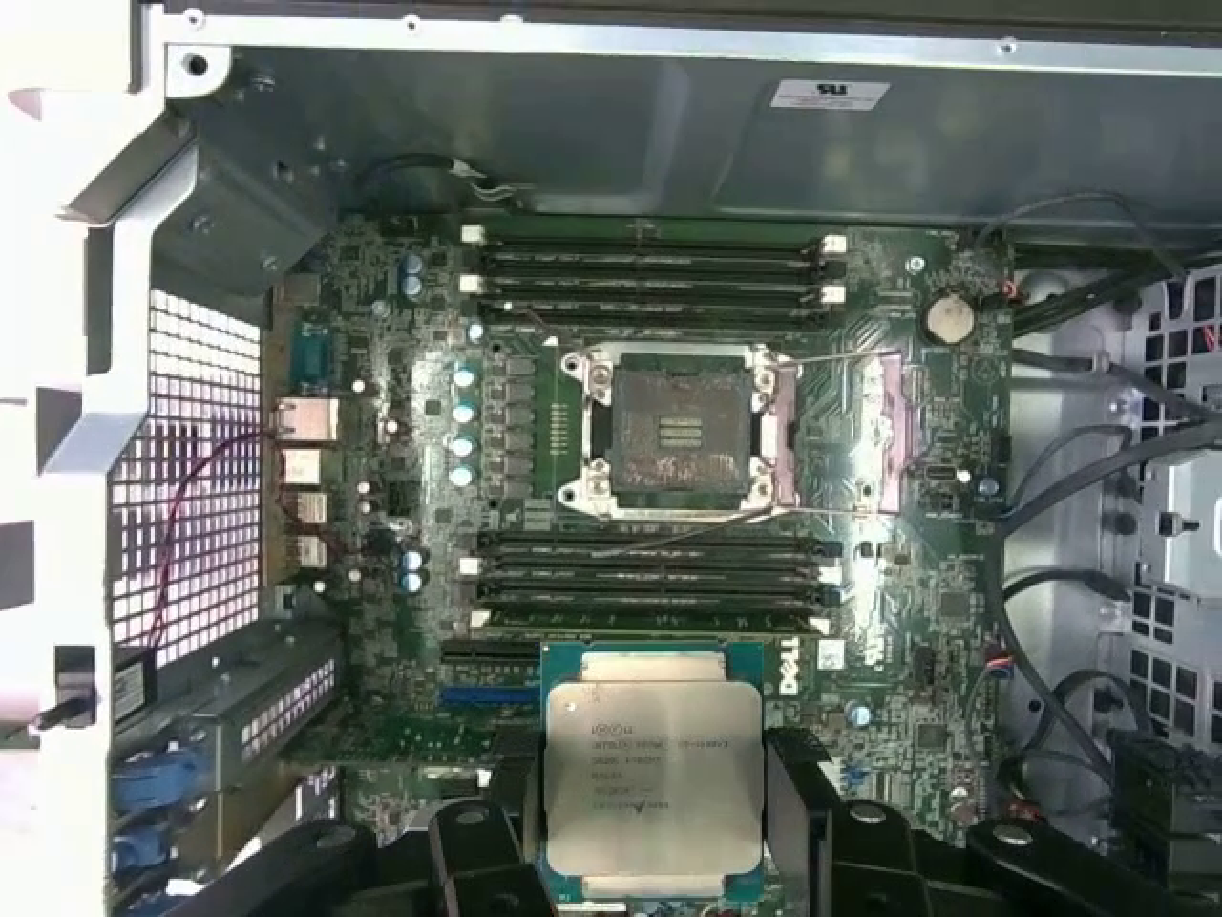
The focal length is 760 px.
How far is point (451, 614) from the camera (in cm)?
32.7
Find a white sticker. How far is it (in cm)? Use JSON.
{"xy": [825, 92], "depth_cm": 21.2}
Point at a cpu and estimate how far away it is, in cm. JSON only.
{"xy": [650, 784], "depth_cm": 14.5}
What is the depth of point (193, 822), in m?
0.216
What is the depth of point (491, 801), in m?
0.111
